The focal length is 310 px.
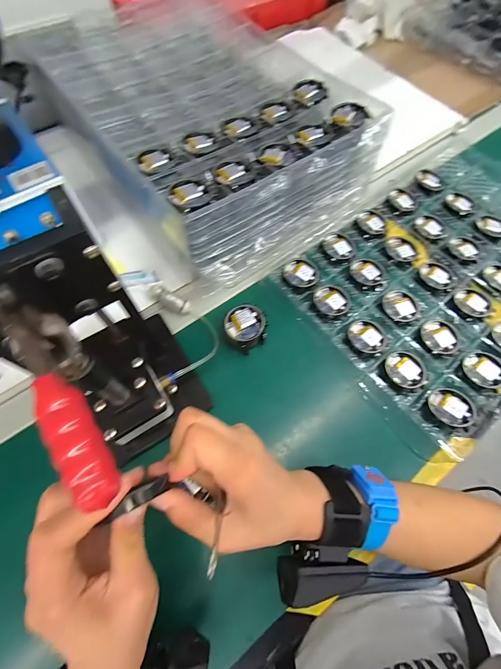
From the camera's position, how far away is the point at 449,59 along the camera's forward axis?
2.098 ft

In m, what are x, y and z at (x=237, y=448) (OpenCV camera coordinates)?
(-0.008, 0.072, 0.200)

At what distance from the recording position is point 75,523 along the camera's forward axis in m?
0.17

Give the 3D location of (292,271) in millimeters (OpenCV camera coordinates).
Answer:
(55, -83, 408)

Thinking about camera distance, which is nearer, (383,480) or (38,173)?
(383,480)

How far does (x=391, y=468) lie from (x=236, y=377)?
0.20 m

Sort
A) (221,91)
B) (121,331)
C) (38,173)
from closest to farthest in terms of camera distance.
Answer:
(121,331) < (38,173) < (221,91)

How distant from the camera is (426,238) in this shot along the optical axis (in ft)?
1.45

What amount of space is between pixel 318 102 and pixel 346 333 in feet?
0.98

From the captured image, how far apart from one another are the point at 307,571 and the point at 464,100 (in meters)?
0.92

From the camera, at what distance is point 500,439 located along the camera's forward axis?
104.0 centimetres

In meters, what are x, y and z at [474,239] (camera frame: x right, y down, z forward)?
(0.320, -0.136, 0.441)

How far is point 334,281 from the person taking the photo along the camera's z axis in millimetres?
408

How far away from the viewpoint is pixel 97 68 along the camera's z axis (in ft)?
1.43

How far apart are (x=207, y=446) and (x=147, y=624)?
11.0cm

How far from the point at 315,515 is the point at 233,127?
16.41 inches

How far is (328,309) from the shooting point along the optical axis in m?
0.39

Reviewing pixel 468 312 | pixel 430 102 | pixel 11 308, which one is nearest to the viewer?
pixel 11 308

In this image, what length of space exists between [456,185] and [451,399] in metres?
0.35

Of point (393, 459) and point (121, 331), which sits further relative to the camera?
point (393, 459)

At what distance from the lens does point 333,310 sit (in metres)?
0.39

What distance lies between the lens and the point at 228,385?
39.3 cm
